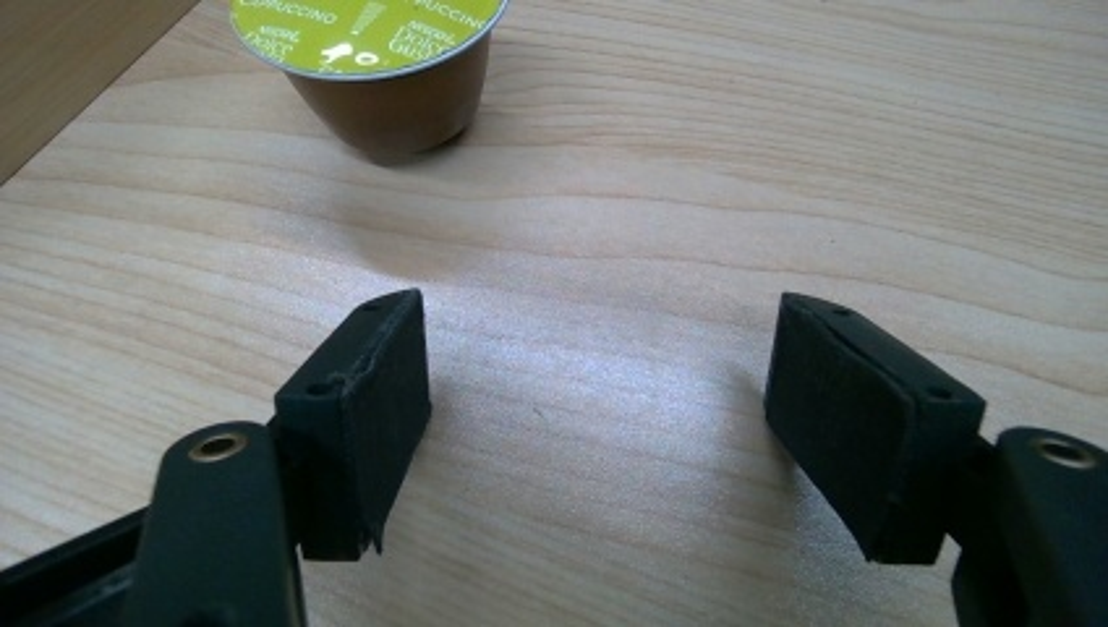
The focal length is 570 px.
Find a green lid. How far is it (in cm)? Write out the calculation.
Pixel: (341, 40)
Edges: (241, 40), (474, 40)
Size in the image = 474 - 241 = 233 px
True size ≈ 4.2 cm
Distance from the camera = focal length · true size / size in the image = 570 · 4.2 / 233 = 10.3 cm
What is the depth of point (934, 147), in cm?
13.8
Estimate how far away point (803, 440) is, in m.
0.08
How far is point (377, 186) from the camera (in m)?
0.13
